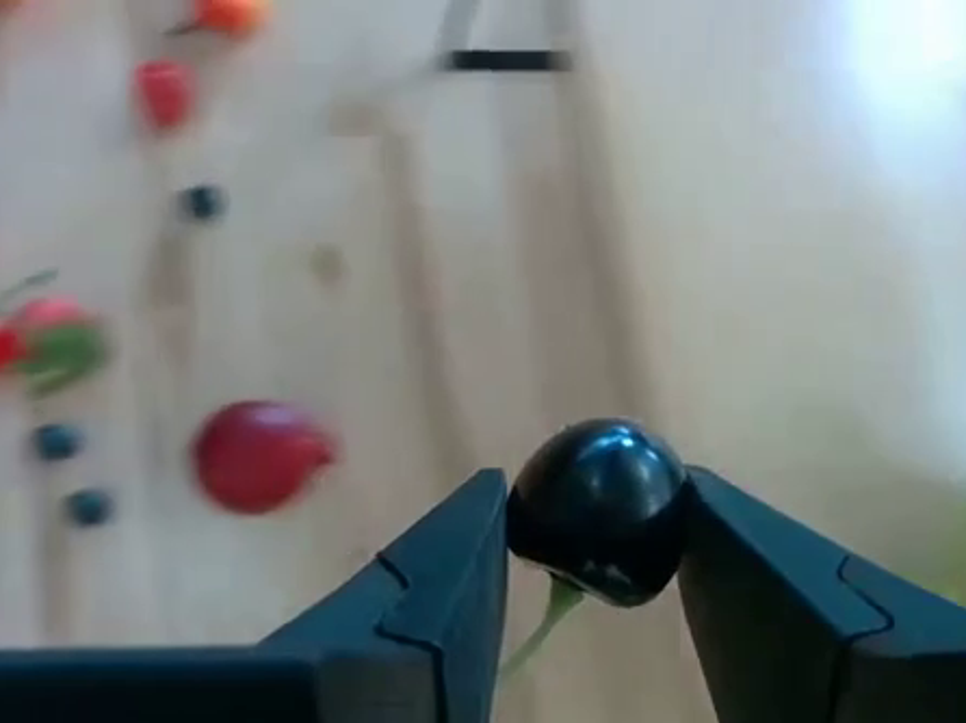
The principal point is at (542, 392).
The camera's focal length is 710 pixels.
position of the dark cherry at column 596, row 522 wrt camera, x right, y up, z backward, units inches? Answer: 0.3, -0.7, -3.6
Assuming the axes x right, y up, z backward, what is the location of the dark berry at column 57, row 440 in inches relative to the camera? Answer: -7.7, -0.8, -11.3
